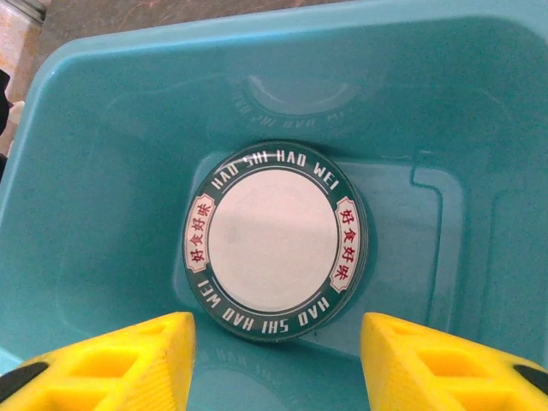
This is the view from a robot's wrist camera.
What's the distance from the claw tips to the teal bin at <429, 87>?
~15.8 cm

